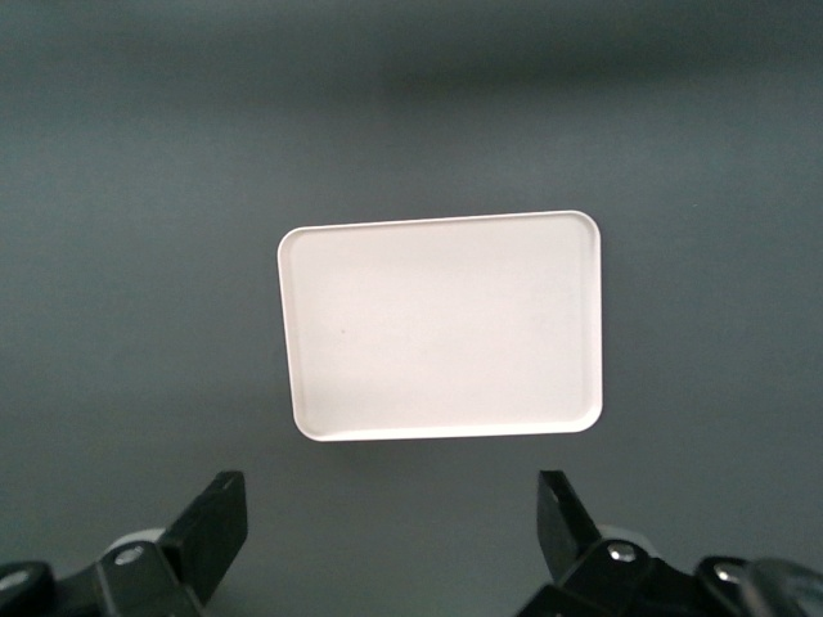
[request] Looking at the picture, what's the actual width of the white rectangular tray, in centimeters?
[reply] About 26.8cm.
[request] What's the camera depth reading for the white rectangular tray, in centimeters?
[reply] About 60.2cm.
